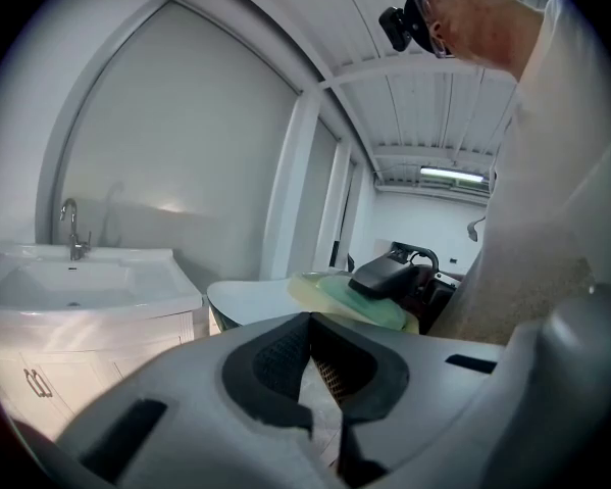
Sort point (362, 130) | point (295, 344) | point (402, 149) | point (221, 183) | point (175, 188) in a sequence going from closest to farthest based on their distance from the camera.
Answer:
point (295, 344) < point (175, 188) < point (221, 183) < point (362, 130) < point (402, 149)

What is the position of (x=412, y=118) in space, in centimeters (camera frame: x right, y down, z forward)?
(148.6, -173.3, 147.6)

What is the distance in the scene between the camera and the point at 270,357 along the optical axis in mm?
68

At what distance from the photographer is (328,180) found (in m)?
2.10

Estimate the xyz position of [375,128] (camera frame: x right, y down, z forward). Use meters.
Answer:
(1.122, -1.855, 1.945)

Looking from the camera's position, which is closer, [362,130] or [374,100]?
[374,100]

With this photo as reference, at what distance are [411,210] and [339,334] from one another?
415.3 cm

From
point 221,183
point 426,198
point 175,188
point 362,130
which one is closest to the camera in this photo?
point 175,188

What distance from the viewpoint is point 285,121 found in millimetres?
1264

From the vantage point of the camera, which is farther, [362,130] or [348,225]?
[348,225]

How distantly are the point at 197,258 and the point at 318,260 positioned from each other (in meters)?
1.56

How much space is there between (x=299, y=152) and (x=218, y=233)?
3.326ft

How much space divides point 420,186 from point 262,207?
3617 mm

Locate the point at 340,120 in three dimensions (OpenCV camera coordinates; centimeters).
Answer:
(46.1, -165.9, 168.4)

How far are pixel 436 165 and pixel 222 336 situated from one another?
3606mm

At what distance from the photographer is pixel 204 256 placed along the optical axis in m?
0.99

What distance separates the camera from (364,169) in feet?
8.75

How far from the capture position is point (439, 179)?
251.7 centimetres

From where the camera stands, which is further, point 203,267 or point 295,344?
point 203,267

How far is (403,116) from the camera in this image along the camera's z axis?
1.50 meters

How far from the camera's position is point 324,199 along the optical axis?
6.928 feet

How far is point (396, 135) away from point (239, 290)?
300.2cm

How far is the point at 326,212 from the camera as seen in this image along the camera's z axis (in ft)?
7.02
